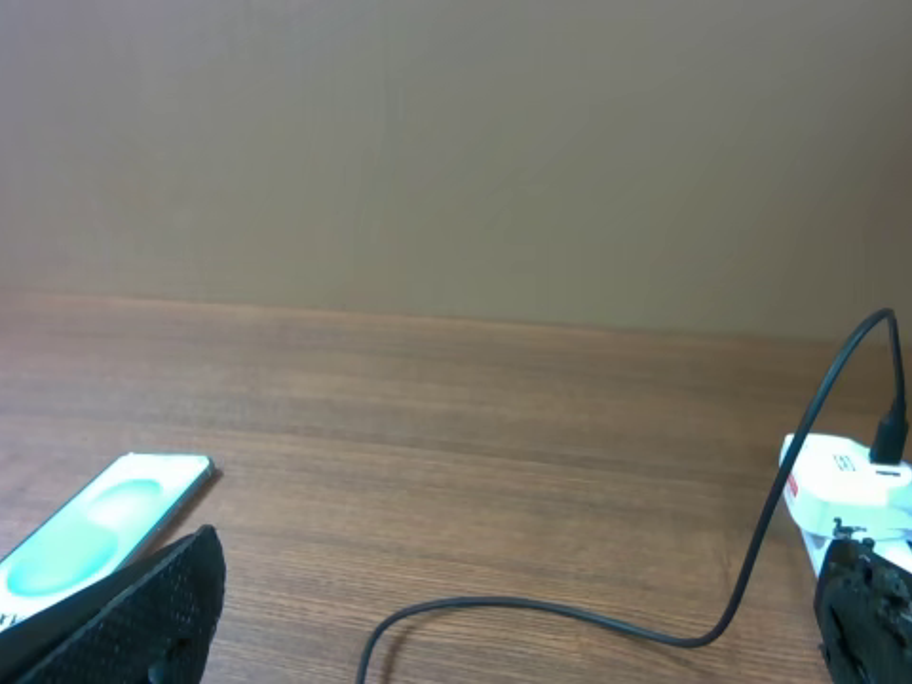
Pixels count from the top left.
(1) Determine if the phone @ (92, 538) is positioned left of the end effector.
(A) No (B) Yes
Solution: B
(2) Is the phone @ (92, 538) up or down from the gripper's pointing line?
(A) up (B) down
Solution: B
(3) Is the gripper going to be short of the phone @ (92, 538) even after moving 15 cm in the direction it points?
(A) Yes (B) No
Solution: A
